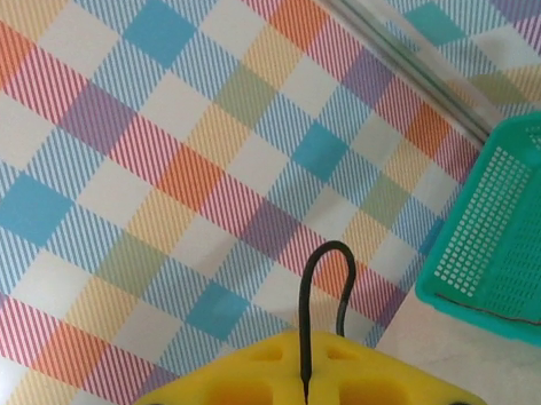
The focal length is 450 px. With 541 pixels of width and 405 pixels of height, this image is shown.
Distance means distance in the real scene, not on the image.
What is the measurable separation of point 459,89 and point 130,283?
2.346 feet

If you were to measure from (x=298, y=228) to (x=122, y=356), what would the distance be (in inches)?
14.92

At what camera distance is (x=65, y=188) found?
731mm

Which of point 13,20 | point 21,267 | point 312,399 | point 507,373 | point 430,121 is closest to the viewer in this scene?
point 312,399

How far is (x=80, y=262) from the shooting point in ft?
2.468

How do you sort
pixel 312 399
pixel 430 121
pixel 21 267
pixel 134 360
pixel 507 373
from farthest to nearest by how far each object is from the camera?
pixel 430 121 > pixel 134 360 > pixel 21 267 > pixel 507 373 > pixel 312 399

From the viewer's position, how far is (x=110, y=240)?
76.1 centimetres

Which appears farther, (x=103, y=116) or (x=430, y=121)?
(x=430, y=121)

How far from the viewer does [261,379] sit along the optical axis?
7.2 centimetres

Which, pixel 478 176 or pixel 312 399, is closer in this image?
pixel 312 399

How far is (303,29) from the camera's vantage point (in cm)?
80.9

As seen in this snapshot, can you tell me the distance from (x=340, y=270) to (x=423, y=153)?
11.71 inches

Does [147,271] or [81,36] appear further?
[147,271]

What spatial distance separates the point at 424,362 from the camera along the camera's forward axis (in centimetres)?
75.1

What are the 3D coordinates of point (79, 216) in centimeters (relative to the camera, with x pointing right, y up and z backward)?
(-30.6, -2.2, -74.3)

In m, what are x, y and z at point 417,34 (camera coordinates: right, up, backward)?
(0.264, 0.301, -0.780)

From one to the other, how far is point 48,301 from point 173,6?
1.710 feet

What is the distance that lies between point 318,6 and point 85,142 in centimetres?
47.2

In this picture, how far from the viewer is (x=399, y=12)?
0.753 meters

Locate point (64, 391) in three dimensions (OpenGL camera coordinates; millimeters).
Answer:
(-338, -313, -773)

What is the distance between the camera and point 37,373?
75.6 centimetres

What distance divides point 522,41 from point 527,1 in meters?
0.084

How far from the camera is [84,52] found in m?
0.713
